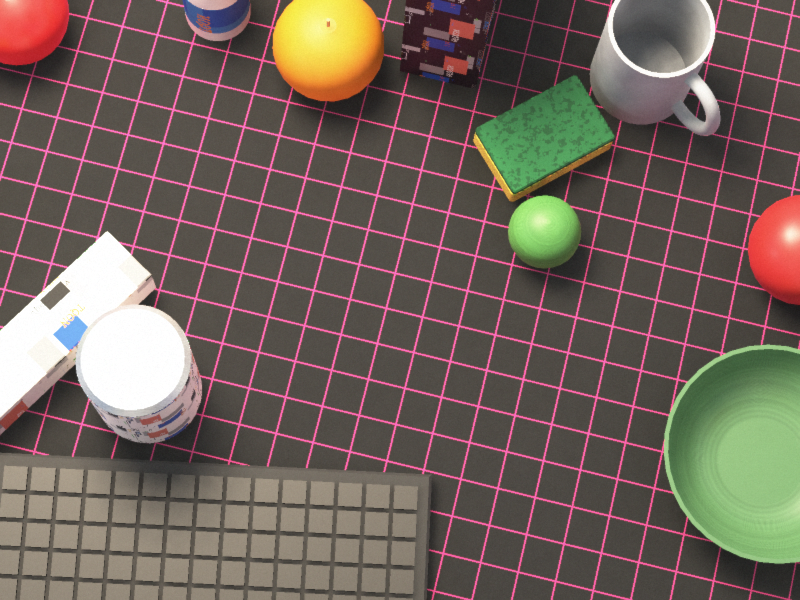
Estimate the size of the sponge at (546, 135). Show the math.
True size: about 8.8 cm
Edges: (489, 167), (597, 108)
Apparent size = sqrt((597 - 489)^2 + (167 - 108)^2) = 123 px
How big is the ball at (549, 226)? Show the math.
True size: about 5.0 cm
Edges: (519, 257), (570, 206)
Apparent size = sqrt((570 - 519)^2 + (257 - 206)^2) = 72 px
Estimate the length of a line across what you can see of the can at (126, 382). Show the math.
True size: about 7.2 cm
Edges: (93, 405), (188, 342)
Apparent size = sqrt((188 - 93)^2 + (405 - 342)^2) = 114 px
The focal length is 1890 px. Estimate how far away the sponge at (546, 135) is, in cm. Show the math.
Distance = focal length * true size / apparent size = 1890 * 8.8 / 123 = 135.2 cm
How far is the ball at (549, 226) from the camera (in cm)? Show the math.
Distance = focal length * true size / apparent size = 1890 * 5.0 / 72 = 131.2 cm
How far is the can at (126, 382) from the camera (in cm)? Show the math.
Distance = focal length * true size / apparent size = 1890 * 7.2 / 114 = 119.4 cm
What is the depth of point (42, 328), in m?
1.287
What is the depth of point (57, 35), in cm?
133.5
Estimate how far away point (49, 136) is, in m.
1.359
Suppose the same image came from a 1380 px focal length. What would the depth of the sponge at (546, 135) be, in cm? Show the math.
Distance = focal length * true size / apparent size = 1380 * 8.8 / 123 = 98.7 cm
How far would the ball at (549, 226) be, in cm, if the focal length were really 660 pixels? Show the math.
Distance = focal length * true size / apparent size = 660 * 5.0 / 72 = 45.8 cm
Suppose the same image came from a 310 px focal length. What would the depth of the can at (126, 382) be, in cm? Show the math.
Distance = focal length * true size / apparent size = 310 * 7.2 / 114 = 19.6 cm
